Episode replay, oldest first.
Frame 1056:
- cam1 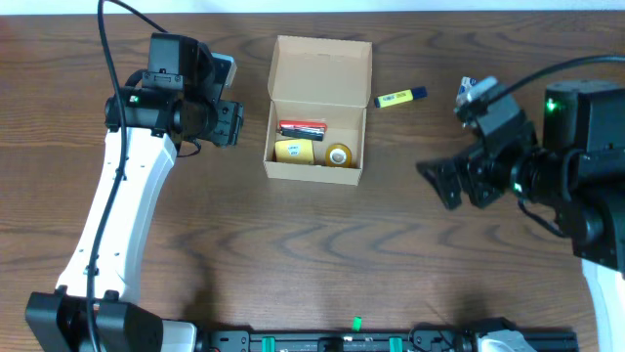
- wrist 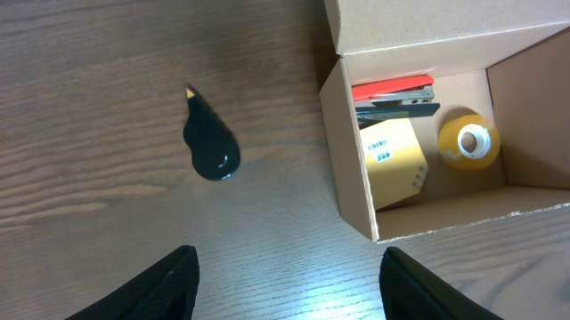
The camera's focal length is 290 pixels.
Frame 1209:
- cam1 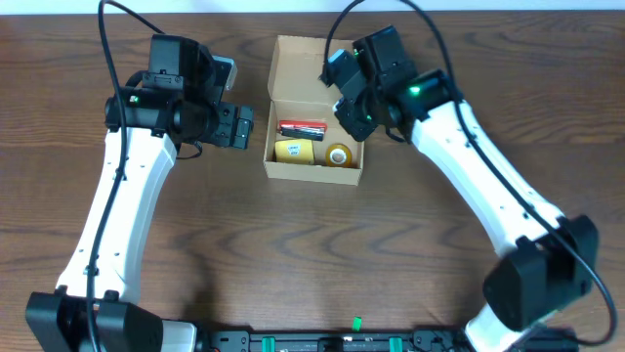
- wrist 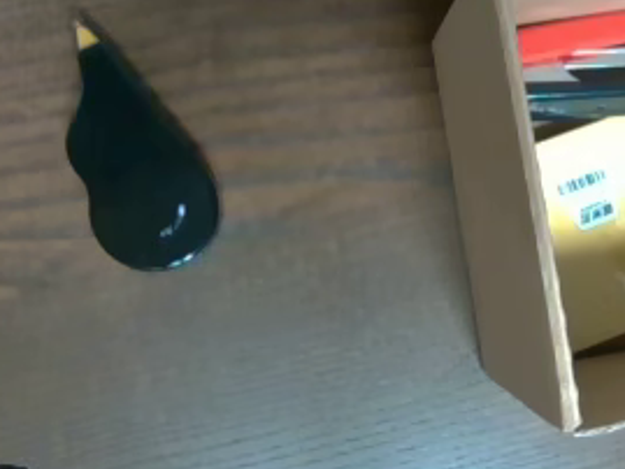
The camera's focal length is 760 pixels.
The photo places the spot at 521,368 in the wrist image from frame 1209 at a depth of 231 mm.
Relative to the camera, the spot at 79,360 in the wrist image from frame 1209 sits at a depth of 294 mm.
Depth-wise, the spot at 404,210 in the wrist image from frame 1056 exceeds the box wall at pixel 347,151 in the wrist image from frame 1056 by 51 mm.
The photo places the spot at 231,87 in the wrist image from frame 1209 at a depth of 296 mm.
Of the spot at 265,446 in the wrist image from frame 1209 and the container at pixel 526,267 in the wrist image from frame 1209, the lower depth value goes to the container at pixel 526,267 in the wrist image from frame 1209.
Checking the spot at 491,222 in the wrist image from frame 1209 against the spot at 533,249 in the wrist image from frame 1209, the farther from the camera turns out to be the spot at 491,222 in the wrist image from frame 1209.
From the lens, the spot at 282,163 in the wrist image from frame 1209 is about 296 mm away.
